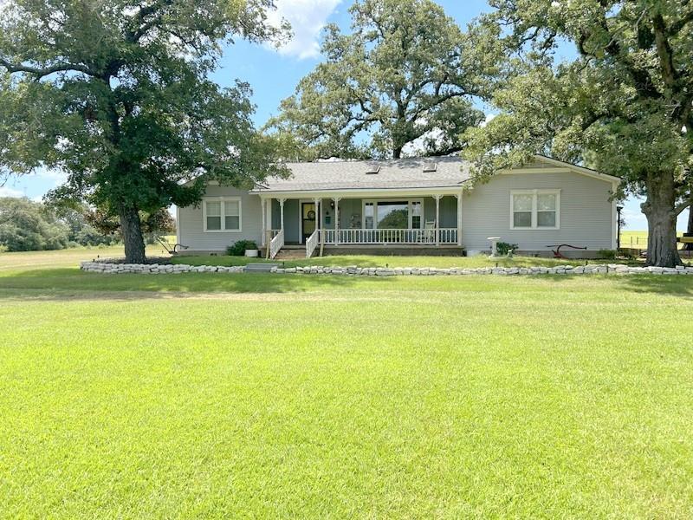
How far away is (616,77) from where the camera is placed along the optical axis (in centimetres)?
1273

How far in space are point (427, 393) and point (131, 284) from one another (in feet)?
33.5

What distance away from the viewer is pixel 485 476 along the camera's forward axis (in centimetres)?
270

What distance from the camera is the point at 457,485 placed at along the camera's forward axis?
8.59 feet

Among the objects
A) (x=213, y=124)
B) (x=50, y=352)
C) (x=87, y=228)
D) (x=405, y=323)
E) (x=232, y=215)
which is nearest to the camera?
(x=50, y=352)

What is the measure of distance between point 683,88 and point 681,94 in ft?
0.91

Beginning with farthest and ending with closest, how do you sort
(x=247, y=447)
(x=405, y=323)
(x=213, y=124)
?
(x=213, y=124)
(x=405, y=323)
(x=247, y=447)

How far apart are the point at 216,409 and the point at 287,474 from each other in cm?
107

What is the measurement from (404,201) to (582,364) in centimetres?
1537

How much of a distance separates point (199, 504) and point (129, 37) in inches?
663

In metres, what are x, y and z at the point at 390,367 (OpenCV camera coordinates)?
(0.45, 1.09, 4.54)

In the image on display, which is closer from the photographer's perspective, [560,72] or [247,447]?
[247,447]

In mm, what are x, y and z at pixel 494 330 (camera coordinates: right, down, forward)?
(2028, 969, 6094)

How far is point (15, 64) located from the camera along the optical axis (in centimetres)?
1396

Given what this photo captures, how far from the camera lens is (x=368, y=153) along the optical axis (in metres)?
30.6

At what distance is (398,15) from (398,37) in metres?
1.65

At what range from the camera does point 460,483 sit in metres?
2.64

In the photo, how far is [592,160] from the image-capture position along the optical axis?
17.5 m

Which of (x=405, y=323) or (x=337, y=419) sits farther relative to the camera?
(x=405, y=323)

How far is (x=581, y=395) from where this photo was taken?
151 inches

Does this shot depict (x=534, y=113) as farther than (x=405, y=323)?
Yes

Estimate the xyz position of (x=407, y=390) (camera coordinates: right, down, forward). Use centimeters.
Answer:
(54, 115, 393)

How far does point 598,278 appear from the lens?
38.4 ft
